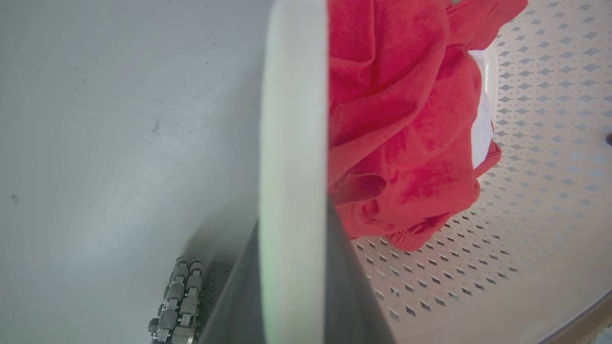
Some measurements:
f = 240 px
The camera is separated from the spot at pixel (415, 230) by 0.213 m.
